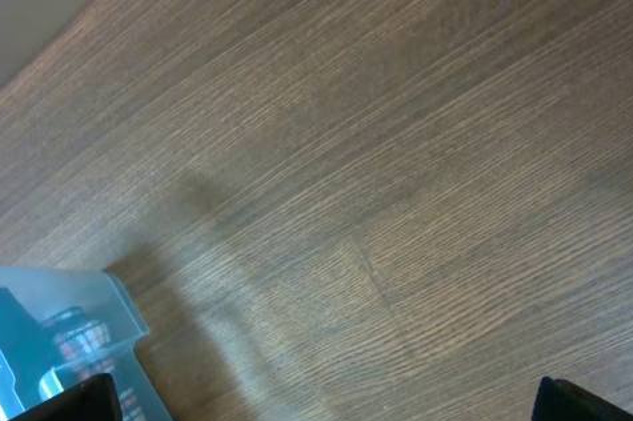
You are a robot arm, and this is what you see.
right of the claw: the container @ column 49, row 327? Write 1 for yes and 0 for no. 0
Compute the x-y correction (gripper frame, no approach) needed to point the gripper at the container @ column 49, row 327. left by 7.7 inches / down by 4.1 inches
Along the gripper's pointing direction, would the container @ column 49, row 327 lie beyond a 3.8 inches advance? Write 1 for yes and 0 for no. 1
